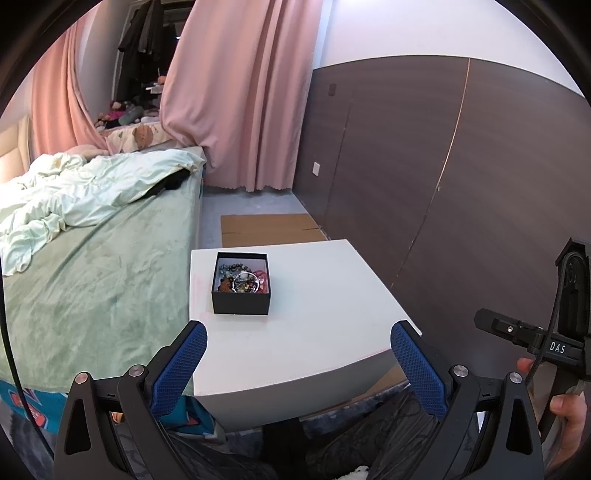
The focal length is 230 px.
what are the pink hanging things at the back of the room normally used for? they're curtains, used to cover a window or opening and give some privacy.
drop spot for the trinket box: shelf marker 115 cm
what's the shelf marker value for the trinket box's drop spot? 115 cm
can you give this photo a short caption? a gripper facing a white table in a bedroom
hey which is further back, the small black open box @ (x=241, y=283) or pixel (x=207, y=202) Pixel (x=207, y=202).
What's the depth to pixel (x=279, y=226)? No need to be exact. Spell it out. One hundred fifty-five centimetres.
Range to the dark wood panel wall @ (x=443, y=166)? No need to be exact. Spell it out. Sixty-four centimetres.
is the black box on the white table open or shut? open
